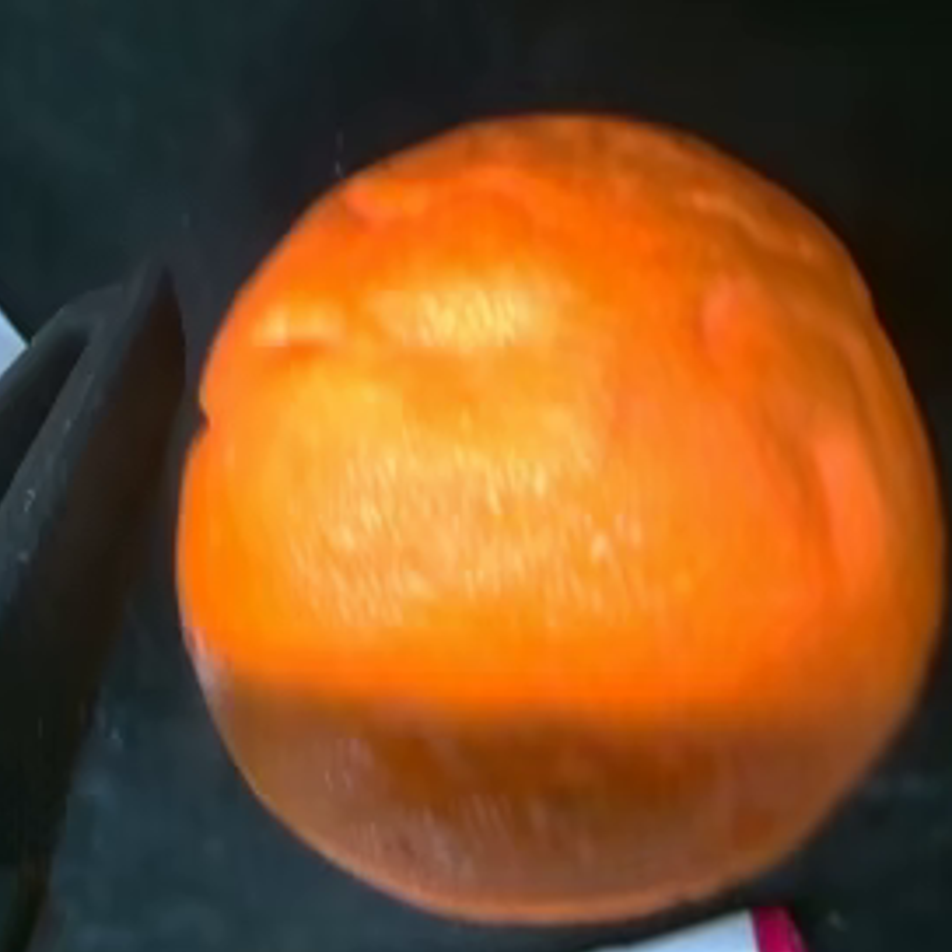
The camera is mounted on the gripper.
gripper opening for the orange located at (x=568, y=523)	61 mm
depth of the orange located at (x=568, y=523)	78 mm
